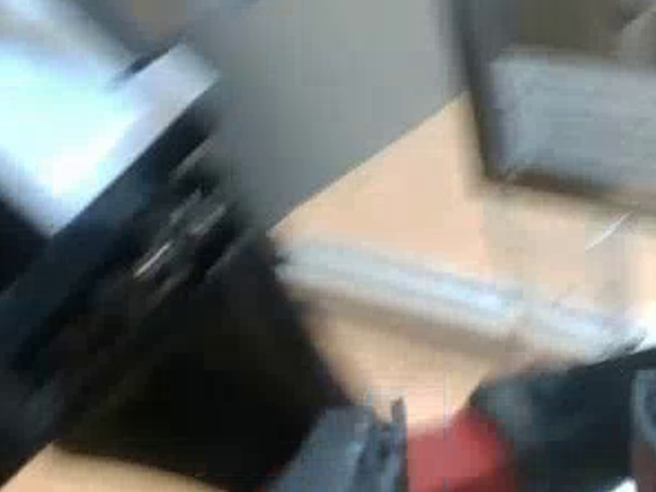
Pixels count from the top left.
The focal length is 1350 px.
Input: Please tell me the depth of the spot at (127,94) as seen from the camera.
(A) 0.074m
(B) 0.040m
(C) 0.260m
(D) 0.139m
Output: C
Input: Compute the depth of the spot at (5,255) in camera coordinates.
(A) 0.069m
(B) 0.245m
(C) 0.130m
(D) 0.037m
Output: B
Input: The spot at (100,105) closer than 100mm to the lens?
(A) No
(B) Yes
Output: A
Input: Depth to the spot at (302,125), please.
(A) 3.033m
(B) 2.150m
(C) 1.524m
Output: C
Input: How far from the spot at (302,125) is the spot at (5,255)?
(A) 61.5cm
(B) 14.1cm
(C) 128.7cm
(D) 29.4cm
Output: C
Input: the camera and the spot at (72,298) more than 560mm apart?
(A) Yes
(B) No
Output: B
